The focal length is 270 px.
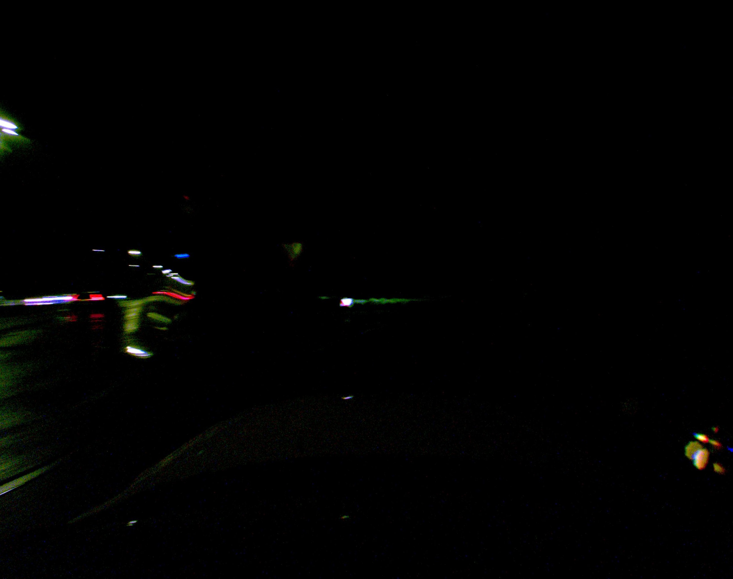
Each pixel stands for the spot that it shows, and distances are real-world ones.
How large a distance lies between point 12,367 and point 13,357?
159cm

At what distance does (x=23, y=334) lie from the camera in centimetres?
979

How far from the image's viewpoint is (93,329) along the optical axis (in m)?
11.0

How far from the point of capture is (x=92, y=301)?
807 inches

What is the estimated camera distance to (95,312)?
20453 mm

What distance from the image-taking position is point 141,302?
551 cm

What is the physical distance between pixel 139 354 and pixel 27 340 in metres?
5.64

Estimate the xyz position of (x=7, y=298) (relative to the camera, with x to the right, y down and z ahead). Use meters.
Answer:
(-28.62, 0.86, 21.54)

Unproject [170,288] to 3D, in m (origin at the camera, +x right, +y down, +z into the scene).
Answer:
(-28.65, 0.04, 39.17)

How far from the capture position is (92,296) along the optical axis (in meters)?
20.6

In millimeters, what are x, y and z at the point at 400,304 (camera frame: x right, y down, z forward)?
(2209, 1230, 20705)

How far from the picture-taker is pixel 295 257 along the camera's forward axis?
9119 millimetres

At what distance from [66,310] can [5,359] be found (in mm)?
19039

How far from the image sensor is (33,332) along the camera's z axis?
400 inches

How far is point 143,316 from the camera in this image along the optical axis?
5.41 m
